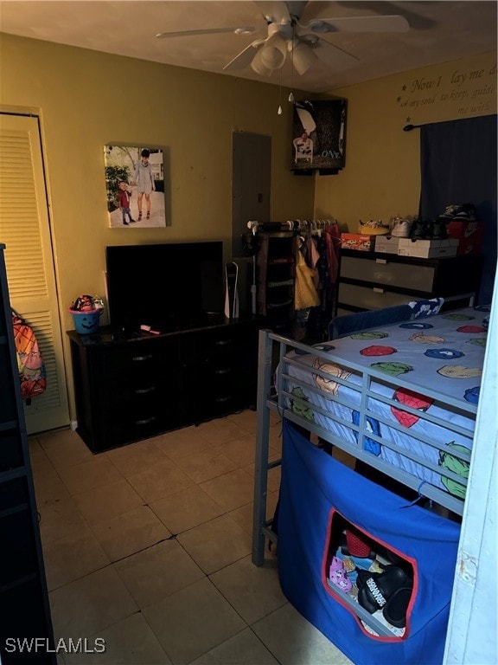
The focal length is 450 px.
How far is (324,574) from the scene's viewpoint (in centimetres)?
174

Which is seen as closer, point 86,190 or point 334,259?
point 86,190

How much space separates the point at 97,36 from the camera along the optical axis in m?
2.67

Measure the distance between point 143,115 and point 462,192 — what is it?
7.52ft

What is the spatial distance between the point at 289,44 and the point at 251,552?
7.99ft

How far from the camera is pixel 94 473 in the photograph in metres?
2.83

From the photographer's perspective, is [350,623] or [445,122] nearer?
[350,623]

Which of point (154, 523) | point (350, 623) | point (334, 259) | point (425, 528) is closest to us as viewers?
point (425, 528)

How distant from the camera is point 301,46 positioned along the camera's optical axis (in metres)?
2.18

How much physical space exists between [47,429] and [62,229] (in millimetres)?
1417

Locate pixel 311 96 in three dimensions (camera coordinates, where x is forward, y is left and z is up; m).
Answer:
(3.96, -0.55, 2.06)

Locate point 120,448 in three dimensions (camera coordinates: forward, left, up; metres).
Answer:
(3.13, 0.89, -0.80)

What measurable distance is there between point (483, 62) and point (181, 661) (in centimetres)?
366

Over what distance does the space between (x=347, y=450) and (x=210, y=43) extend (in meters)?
2.53

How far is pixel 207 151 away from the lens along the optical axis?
352 cm

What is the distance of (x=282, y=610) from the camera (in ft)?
6.25

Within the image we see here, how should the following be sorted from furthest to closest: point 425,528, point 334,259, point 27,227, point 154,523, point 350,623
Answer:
point 334,259, point 27,227, point 154,523, point 350,623, point 425,528

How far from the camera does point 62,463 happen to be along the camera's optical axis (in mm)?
2922

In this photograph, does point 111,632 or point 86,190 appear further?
point 86,190

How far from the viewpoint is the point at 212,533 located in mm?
2332

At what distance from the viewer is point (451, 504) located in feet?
4.09

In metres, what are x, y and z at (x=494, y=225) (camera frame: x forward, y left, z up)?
(3.00, -1.63, 0.71)

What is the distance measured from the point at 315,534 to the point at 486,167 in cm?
261
